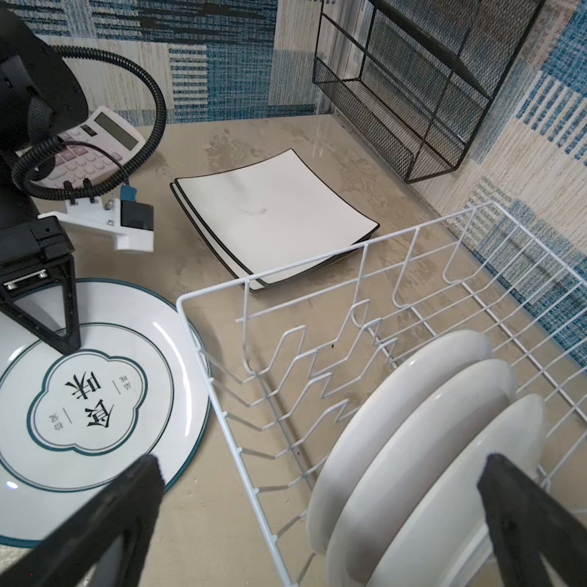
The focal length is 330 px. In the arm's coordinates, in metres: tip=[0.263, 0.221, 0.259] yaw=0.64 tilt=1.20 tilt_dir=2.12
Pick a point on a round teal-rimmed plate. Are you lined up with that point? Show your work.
Round teal-rimmed plate: at (61, 407)
Spot straight below the gripper: (250, 559)
Error right in the picture ≈ -0.184 m
Error up in the picture ≈ 0.100 m
Picture right, in the arm's axes = (cos(yaw), sin(yaw)) = (cos(0.64), sin(0.64)) = (0.802, 0.597)
Picture up, in the arm's axes = (-sin(yaw), cos(yaw)) = (-0.597, 0.802)
Move = error right × picture right + error up × picture up = -0.184 × (0.802, 0.597) + 0.100 × (-0.597, 0.802) = (-0.207, -0.030) m
Goal = tip + move = (0.263, 0.221) + (-0.207, -0.030) = (0.056, 0.191) m
Distance to move = √((-0.207)² + (-0.030)²) = 0.209 m
Lined up (within 0.02 m)? 0.209 ≥ 0.02, so no
